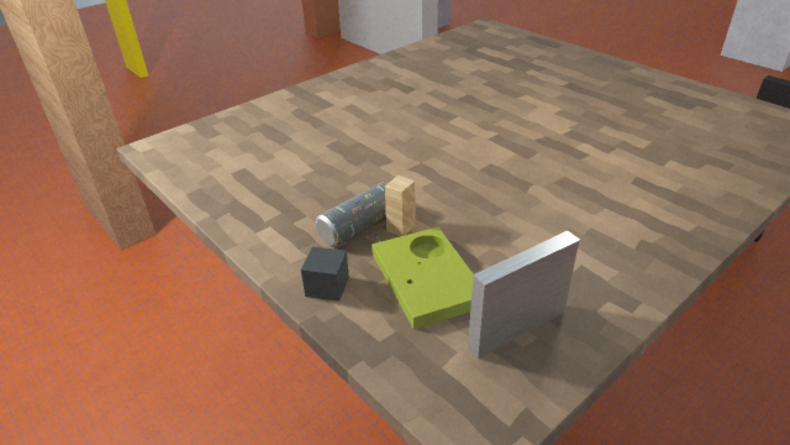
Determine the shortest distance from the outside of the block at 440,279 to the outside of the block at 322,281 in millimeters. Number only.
48
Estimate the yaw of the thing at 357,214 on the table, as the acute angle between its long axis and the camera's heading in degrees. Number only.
48
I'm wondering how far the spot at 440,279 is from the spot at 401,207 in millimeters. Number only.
138
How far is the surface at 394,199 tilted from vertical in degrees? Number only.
0
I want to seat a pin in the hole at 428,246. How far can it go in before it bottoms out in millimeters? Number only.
17
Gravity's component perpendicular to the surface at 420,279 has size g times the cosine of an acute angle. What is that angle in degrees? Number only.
0
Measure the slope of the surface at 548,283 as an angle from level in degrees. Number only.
90
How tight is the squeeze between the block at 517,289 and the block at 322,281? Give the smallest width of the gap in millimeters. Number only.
190
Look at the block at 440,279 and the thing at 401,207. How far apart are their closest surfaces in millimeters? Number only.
21
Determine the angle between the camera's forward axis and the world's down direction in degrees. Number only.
53
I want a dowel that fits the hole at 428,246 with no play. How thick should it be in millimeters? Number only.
54
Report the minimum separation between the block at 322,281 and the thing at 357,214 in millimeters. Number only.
51
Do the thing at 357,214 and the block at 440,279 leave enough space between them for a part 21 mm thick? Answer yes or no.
Yes
